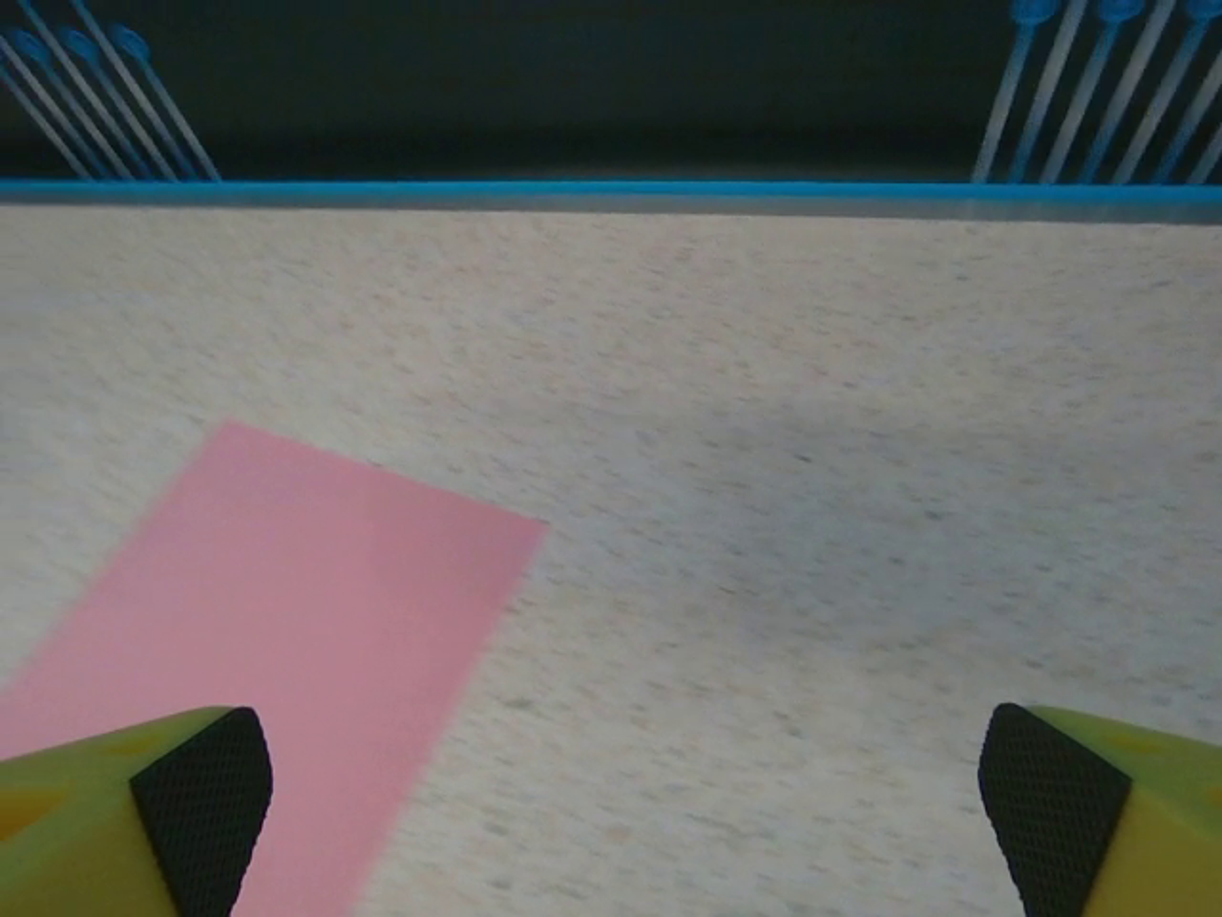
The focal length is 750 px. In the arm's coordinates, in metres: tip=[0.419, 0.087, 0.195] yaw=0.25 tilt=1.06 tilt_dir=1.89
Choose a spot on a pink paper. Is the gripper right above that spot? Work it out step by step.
Pink paper: pixel (319, 591)
Where the gripper would land: (691, 886)
Offset right in the picture: about -0.153 m
Offset up in the picture: about 0.112 m
Picture right, in the arm's axes = (cos(yaw), sin(yaw)) = (cos(0.25), sin(0.25)) = (0.969, 0.247)
Picture up, in the arm's axes = (-sin(yaw), cos(yaw)) = (-0.247, 0.969)
Move = offset right * picture right + offset up * picture up = -0.153 * (0.969, 0.247) + 0.112 * (-0.247, 0.969) = (-0.176, 0.071) m
New position = tip + move = (0.419, 0.087) + (-0.176, 0.071) = (0.243, 0.158) m
Length of the move = sqrt((-0.176)^2 + 0.071^2) = 0.190 m
Lined up (within 0.02 m)? 0.190 >= 0.02, so no
